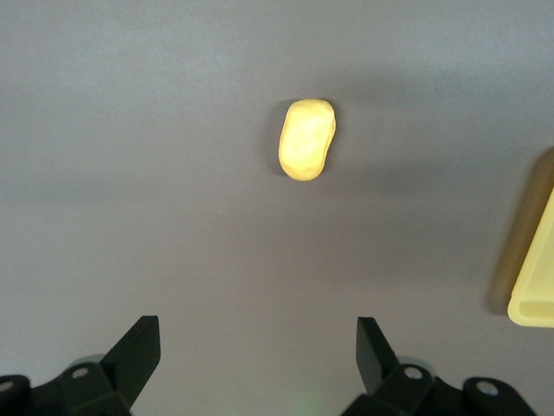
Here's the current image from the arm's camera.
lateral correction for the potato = Right.
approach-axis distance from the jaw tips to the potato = 0.185 metres.
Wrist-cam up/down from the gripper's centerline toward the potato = Up.
